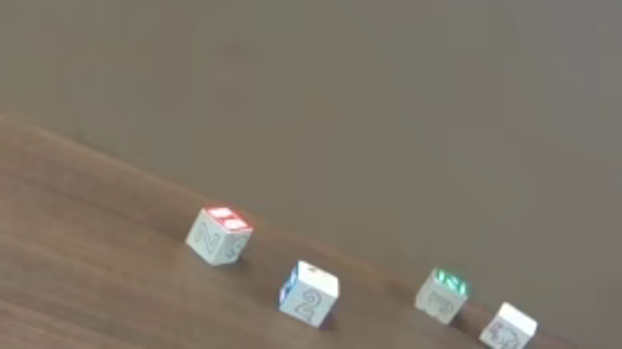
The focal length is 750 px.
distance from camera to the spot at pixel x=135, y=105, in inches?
The depth is 23.0 inches.
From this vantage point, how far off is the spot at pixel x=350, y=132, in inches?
It's about 24.3 inches away.
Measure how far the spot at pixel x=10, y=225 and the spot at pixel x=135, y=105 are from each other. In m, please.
The distance is about 0.182 meters.
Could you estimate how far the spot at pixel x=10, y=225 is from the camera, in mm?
That's 428 millimeters.
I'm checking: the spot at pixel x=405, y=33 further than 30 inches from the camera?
No
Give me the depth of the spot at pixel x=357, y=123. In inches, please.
That's 24.2 inches.
